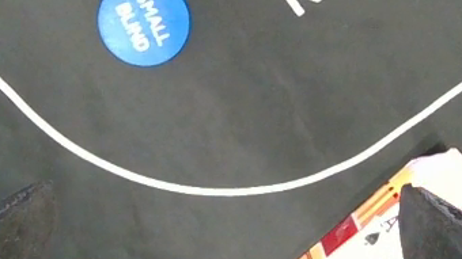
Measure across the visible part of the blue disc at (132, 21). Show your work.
Physical size ≈ 4.8 cm
Opposite edges: (98, 21), (189, 21)
Size in pixels = 189 − 98 = 91 px
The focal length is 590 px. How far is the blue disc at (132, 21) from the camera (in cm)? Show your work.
Distance from the camera = focal length × physical size / size in pixels = 590 × 4.8 / 91 = 31.1 cm
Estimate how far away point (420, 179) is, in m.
0.343
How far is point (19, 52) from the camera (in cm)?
31.5
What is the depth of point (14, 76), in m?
0.319
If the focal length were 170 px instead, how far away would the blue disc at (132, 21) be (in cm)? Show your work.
Distance from the camera = focal length × physical size / size in pixels = 170 × 4.8 / 91 = 9.0 cm
